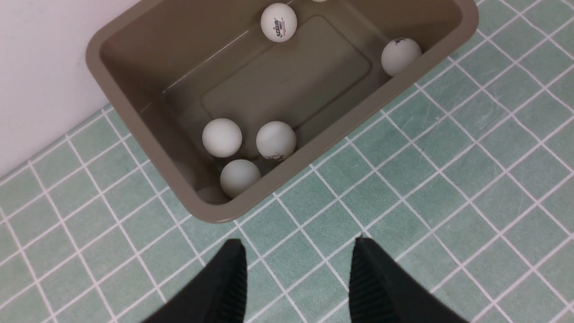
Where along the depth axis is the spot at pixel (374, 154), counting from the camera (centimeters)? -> Approximately 42.1 cm
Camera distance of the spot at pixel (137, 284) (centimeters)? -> Approximately 38.9 cm
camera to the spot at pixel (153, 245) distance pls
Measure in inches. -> Approximately 15.8 in
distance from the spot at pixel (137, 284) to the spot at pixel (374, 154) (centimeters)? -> Approximately 26.7 cm
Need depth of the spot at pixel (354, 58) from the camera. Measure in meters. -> Approximately 0.458 m
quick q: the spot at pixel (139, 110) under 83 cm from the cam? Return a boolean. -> True
